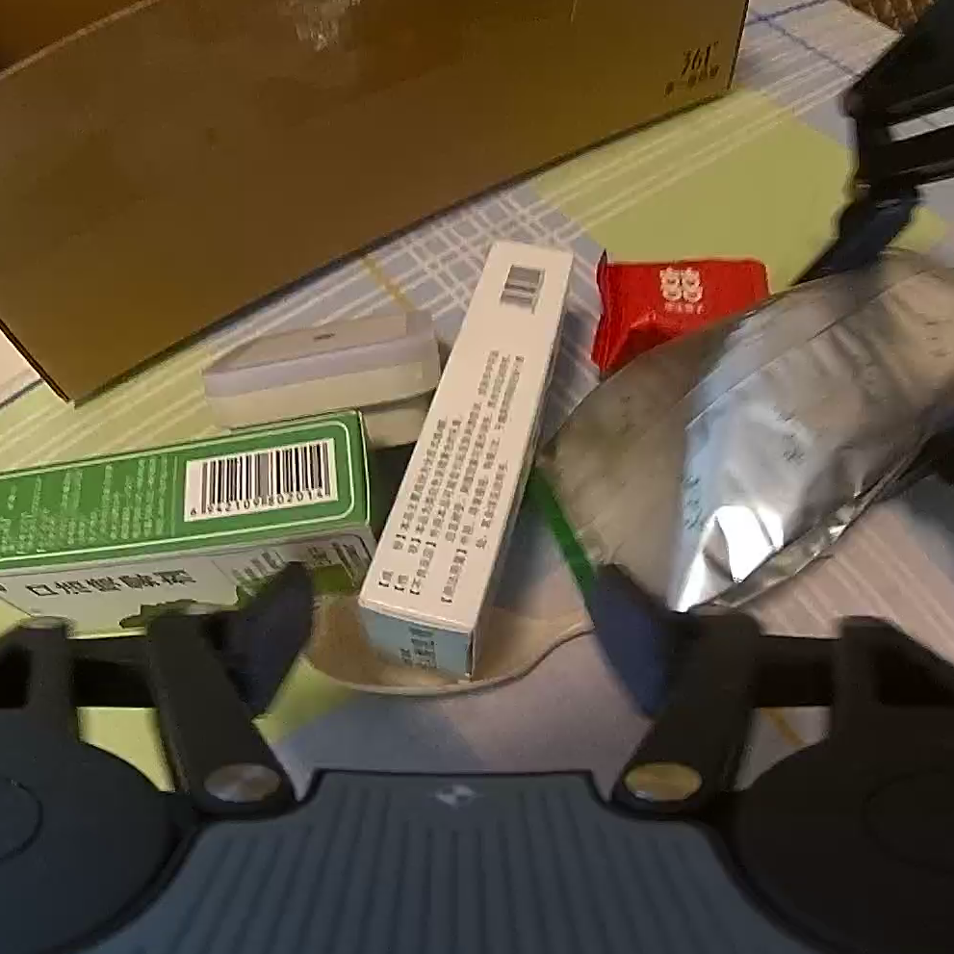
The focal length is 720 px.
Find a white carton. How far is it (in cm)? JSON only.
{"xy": [427, 587], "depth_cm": 14.9}
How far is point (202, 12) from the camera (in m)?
0.164
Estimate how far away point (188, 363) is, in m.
0.254
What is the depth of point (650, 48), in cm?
26.7
